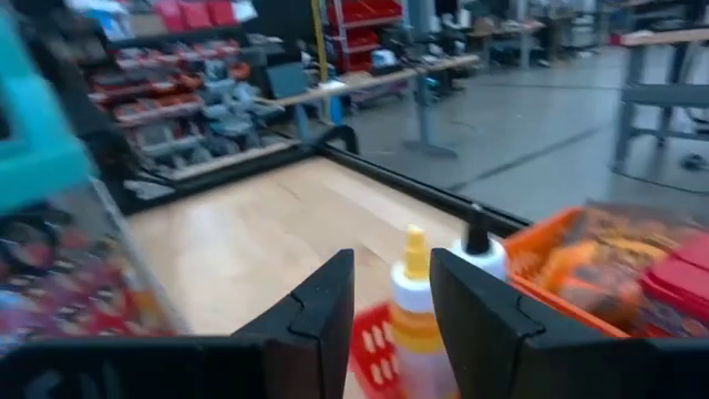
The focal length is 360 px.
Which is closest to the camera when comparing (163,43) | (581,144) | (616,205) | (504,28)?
(616,205)

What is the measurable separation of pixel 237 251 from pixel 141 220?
9.47 inches

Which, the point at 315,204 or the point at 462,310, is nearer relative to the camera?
the point at 462,310

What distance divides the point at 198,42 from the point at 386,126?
2.603 metres

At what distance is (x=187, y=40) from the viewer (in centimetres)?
194.0

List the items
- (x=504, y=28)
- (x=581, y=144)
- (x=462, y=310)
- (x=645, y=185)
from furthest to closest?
1. (x=504, y=28)
2. (x=581, y=144)
3. (x=645, y=185)
4. (x=462, y=310)

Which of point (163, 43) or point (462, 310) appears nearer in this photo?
point (462, 310)

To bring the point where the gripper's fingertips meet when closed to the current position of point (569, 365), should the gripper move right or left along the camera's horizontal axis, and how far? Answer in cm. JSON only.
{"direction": "right", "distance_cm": 1.7}

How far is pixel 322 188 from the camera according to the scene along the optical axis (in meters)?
0.563

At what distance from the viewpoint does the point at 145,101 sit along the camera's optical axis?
1954mm

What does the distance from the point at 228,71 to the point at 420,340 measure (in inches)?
86.03

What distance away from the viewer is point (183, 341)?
0.114 ft

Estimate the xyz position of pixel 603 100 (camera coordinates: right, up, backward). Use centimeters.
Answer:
(267.9, 109.0, -384.1)

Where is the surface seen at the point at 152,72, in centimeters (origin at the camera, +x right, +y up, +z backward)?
(-110.5, 69.6, -192.4)

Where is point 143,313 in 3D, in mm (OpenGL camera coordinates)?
(-96, -51, -161)

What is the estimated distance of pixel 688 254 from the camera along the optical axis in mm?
179

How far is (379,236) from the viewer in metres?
0.407

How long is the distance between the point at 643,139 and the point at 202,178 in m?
3.166

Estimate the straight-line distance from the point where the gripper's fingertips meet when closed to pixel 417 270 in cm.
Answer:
6.7

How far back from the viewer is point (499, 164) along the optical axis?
2.728 m

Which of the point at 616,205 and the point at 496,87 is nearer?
the point at 616,205

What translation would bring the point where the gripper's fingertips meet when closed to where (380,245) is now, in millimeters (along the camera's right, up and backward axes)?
(16, -30, -281)

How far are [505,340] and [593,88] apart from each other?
17.718ft

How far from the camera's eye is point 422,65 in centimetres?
266.2

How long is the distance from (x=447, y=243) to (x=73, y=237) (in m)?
0.312

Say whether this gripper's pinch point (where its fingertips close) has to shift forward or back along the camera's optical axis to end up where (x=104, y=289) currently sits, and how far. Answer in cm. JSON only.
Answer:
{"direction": "forward", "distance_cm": 3.7}

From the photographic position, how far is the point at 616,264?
0.783 ft
